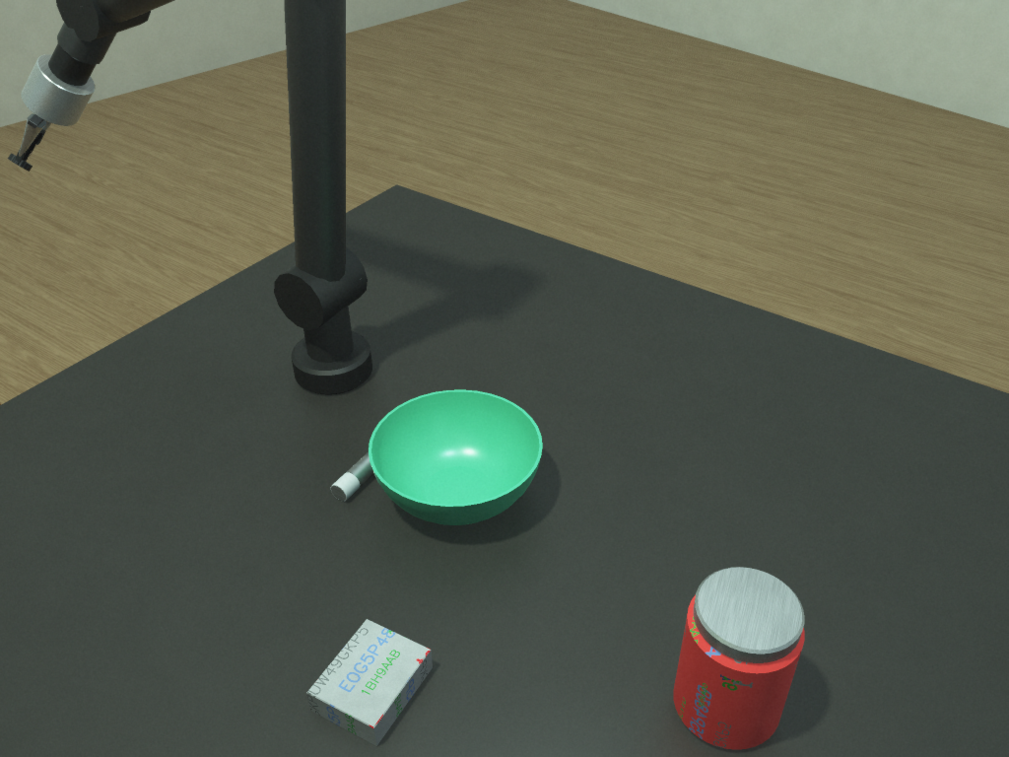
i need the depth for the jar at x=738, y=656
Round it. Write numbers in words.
sixty-six centimetres

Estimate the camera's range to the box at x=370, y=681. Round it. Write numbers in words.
seventy-five centimetres

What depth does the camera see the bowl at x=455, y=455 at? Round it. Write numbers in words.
ninety-nine centimetres

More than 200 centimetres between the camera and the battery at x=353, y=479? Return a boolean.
false

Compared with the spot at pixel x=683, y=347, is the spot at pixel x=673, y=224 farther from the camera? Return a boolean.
true

